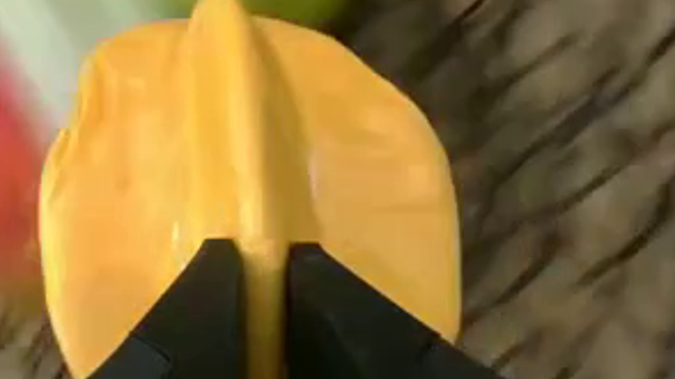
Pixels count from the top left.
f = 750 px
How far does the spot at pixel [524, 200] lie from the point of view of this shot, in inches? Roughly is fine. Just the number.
11
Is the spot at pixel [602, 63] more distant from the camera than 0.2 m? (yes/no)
yes
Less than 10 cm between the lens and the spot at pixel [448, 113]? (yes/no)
no
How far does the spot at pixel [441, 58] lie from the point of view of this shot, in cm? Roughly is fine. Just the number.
29
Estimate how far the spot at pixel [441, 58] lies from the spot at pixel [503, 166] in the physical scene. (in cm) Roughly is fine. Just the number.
5
